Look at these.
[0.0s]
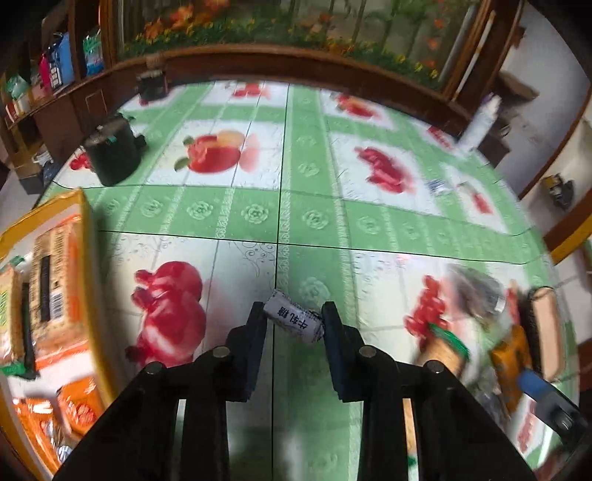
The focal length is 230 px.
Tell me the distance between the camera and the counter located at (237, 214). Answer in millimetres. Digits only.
188
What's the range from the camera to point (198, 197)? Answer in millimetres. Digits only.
191
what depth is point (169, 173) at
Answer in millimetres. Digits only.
202
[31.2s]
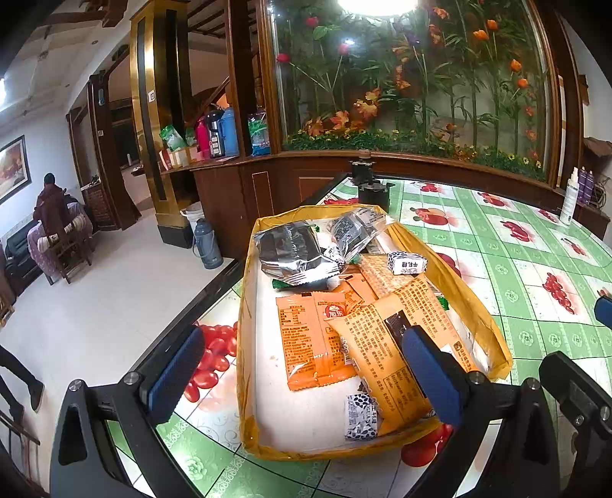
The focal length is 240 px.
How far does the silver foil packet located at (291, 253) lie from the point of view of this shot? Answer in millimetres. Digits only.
225
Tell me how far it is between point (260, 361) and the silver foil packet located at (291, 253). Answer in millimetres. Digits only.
103
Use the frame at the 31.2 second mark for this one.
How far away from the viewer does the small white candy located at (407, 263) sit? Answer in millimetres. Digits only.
193
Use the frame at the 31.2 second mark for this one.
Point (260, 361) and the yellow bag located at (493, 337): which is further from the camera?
point (260, 361)
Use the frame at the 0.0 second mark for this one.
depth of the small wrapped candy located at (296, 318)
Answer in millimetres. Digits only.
115
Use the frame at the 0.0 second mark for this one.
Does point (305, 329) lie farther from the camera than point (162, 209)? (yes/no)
no
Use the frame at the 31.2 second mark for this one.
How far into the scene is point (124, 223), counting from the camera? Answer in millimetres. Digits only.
2736
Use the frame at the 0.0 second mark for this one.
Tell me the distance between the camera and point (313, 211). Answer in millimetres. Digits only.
203
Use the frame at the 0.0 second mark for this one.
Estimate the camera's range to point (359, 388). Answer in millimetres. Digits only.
69
